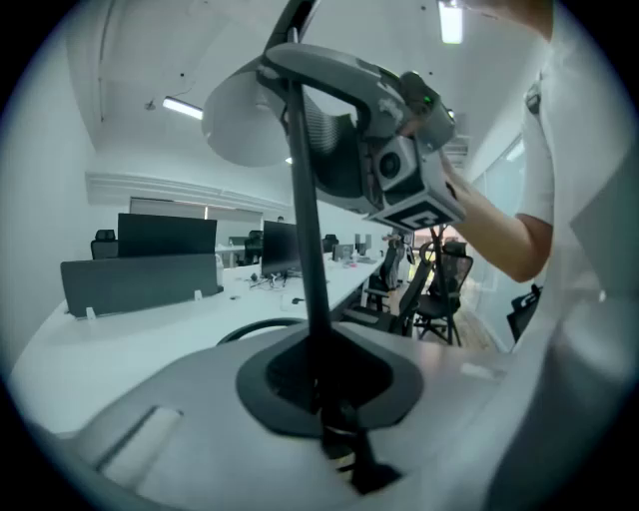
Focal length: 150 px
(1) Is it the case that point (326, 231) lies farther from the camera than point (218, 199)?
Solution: yes
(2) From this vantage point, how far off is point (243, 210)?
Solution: Close to 4.29 m.
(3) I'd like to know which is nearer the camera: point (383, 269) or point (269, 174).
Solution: It's point (383, 269).
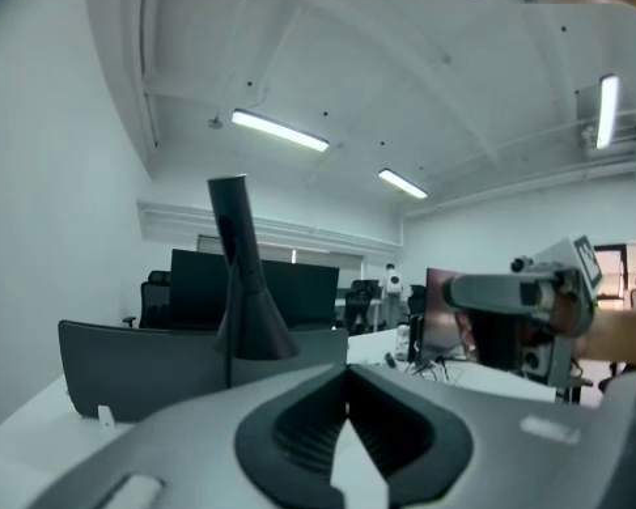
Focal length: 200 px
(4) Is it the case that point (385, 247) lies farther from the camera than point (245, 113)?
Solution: yes
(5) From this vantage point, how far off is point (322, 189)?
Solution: Close to 4.25 m.
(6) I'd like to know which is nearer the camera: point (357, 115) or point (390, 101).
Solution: It's point (390, 101).
